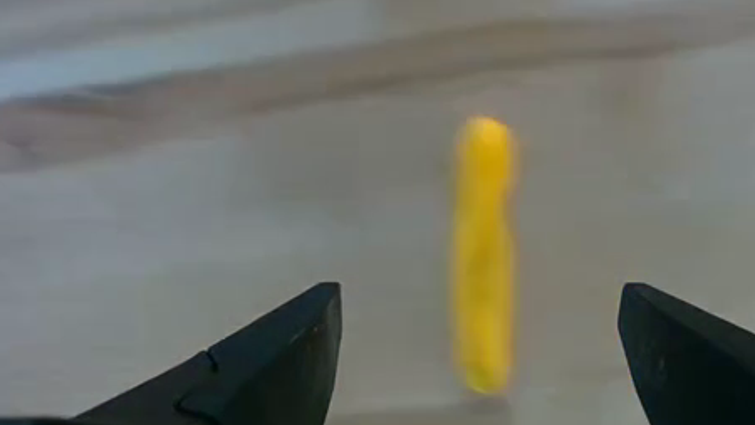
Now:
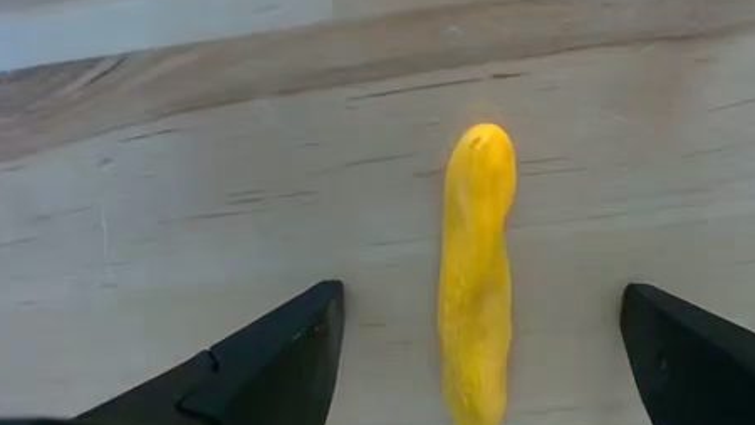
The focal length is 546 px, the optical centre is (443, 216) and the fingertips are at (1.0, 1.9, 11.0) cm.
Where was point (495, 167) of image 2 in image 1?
[496, 154]
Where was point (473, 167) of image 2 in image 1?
[478, 154]
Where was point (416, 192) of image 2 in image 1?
[432, 175]
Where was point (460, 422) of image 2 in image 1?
[470, 380]
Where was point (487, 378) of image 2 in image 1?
[493, 339]
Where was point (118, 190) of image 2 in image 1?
[186, 177]
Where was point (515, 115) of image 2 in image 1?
[515, 113]
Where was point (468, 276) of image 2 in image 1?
[474, 248]
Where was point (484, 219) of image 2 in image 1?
[486, 197]
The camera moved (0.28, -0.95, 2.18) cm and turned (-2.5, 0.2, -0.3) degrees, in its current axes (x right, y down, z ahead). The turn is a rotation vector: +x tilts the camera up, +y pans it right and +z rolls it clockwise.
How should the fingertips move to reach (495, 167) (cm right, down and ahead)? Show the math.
Same point in image 1: (496, 154)
Lens distortion: small
Without the rotation = (496, 154) rotated by (2.5, -0.2, 0.3) degrees = (495, 130)
Disparity in y = 130 - 167 = -37 px
Pixels from centre = 130 - 216 = -86 px
Depth = (focal length * move down - pixels from centre * move ahead) / disparity = (546 * (-0.95) - (-86) * 2.18) / (-37) = (-518.7 - (-187.48)) / (-37) = -331.22 / (-37) = 9.0 cm
Right of the camera = (x - centre x) * depth / focal length = (495 - 443) * 9.0 / 546 = 0.9 cm
Down from the camera = (y - centre y) * depth / focal length = (167 - 216) * 9.0 / 546 = -0.8 cm
From the fingertips = (right, down, depth) - fingertips = (0.9, -0.8, 9.0) - (1.0, 1.9, 11.0) = (-0.1, -2.7, -2.0) cm
Between the fingers? no
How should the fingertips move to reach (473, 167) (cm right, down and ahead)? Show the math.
Same point in image 1: (478, 154)
Lens distortion: small
Without the rotation = (478, 154) rotated by (2.5, -0.2, 0.3) degrees = (477, 130)
Disparity in y = 130 - 167 = -37 px
Pixels from centre = 130 - 216 = -86 px
Depth = (focal length * move down - pixels from centre * move ahead) / disparity = (546 * (-0.95) - (-86) * 2.18) / (-37) = (-518.7 - (-187.48)) / (-37) = -331.22 / (-37) = 9.0 cm
Right of the camera = (x - centre x) * depth / focal length = (473 - 443) * 9.0 / 546 = 0.5 cm
Down from the camera = (y - centre y) * depth / focal length = (167 - 216) * 9.0 / 546 = -0.8 cm
From the fingertips = (right, down, depth) - fingertips = (0.5, -0.8, 9.0) - (1.0, 1.9, 11.0) = (-0.5, -2.7, -2.0) cm
Between the fingers? no
